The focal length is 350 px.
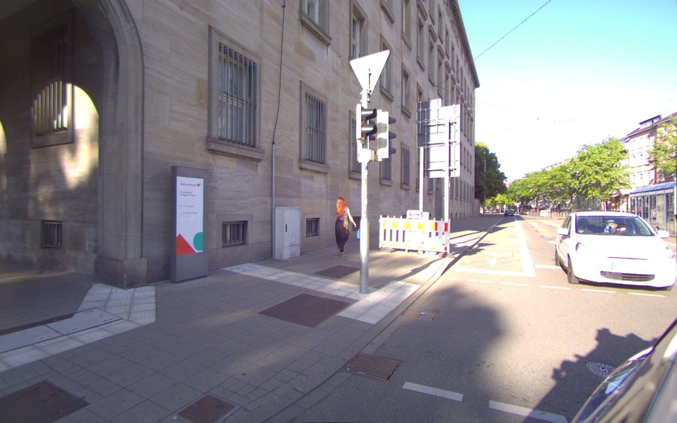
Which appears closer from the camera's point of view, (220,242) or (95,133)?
(95,133)

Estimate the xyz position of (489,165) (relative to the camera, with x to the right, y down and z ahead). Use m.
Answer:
(33.36, -8.57, 74.91)

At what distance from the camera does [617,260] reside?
6.53 metres

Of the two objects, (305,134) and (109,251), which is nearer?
(109,251)

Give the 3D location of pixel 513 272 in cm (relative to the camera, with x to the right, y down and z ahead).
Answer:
(429, 150, 838)

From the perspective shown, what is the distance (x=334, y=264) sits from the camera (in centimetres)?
849

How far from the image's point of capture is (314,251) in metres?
10.1

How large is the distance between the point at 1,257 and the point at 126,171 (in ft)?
16.4

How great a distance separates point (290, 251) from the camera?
9.03 meters

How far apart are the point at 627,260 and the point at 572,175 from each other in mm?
79719

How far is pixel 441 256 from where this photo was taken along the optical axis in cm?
1006

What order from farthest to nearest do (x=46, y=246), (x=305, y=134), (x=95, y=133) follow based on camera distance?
(x=305, y=134)
(x=46, y=246)
(x=95, y=133)

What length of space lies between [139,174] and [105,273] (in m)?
1.64

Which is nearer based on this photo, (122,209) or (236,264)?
(122,209)

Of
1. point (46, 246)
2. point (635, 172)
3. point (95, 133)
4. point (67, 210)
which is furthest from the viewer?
point (635, 172)

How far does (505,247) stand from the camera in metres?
13.4

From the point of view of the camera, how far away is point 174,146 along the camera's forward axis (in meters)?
6.32

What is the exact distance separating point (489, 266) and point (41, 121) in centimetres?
1058

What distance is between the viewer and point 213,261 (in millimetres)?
7121

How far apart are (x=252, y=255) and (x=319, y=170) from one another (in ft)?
12.3

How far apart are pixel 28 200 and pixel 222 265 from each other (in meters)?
4.22

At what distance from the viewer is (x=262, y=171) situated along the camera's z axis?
855cm

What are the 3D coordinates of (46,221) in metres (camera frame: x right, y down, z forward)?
(-5.80, 0.28, 7.06)
